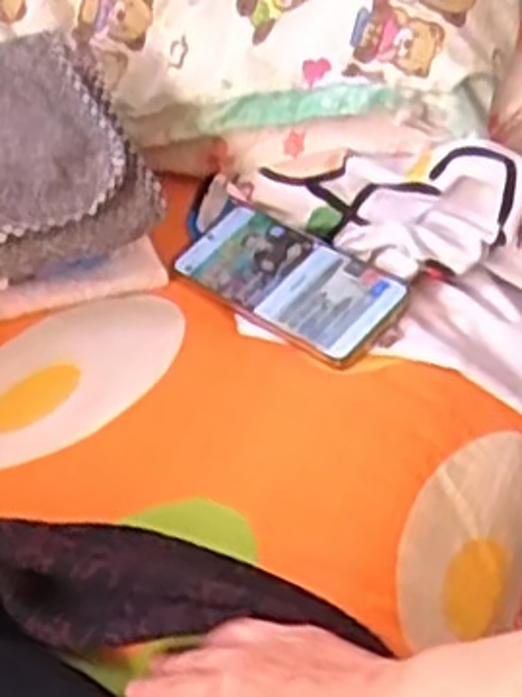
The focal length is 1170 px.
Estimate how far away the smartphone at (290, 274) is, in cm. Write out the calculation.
Opposite edges: (196, 237), (385, 332)
True size across the view ≈ 14.4 cm
Apparent size = √((385 - 196)² + (332 - 237)²) = 212 px
Depth = focal length · true size / apparent size = 1170 · 14.4 / 212 = 79.5 cm
